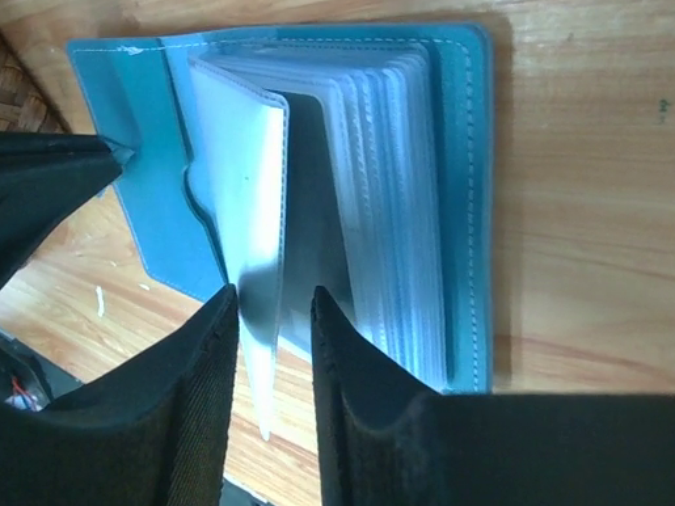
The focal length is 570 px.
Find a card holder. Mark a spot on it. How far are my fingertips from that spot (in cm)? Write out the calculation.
Where the fingertips would meet: pixel (273, 298), depth ≈ 14.9 cm
Card holder: pixel (361, 203), depth ≈ 12.4 cm
Ahead = object depth - fingertip depth = 12.4 - 14.9 = -2.5 cm
Right of the fingertips ≈ 2.0 cm
Down from the fingertips ≈ -2.4 cm
Distance = sqrt(ahead^2 + right^2 + down^2) = sqrt((-2.5)^2 + 2.0^2 + (-2.4)^2) = 4.0 cm
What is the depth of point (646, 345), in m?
0.123
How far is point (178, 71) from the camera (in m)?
0.177
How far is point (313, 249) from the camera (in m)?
0.142
